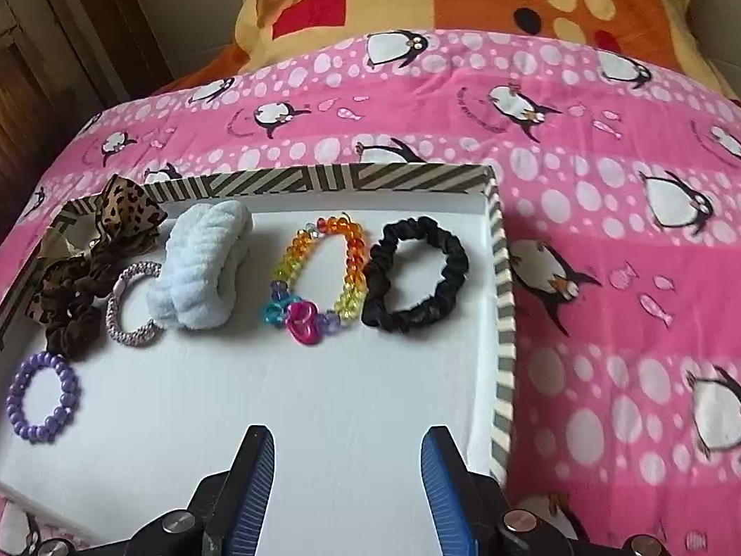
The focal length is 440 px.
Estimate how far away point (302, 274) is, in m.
0.245
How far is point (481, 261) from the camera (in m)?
0.225
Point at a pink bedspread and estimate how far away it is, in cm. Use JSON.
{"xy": [697, 317], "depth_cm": 17.8}
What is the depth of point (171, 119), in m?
0.376
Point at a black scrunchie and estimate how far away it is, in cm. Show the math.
Position in the image: (440, 304)
Edge pixels: (368, 261), (458, 291)
Apparent size = √((458 − 368)² + (291 − 261)²) = 95 px
Real size ≈ 4.9 cm
Distance from the camera = focal length × real size / apparent size = 440 × 4.9 / 95 = 22.7 cm
